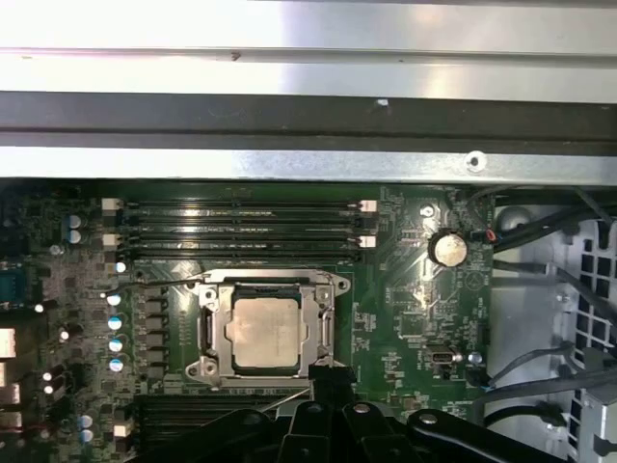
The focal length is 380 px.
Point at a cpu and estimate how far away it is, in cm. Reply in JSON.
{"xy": [265, 333], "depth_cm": 23.5}
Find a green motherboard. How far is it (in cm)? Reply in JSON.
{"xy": [405, 319], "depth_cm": 24.6}
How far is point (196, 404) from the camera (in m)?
0.24
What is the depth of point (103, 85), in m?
0.25
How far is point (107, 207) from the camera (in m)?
0.22
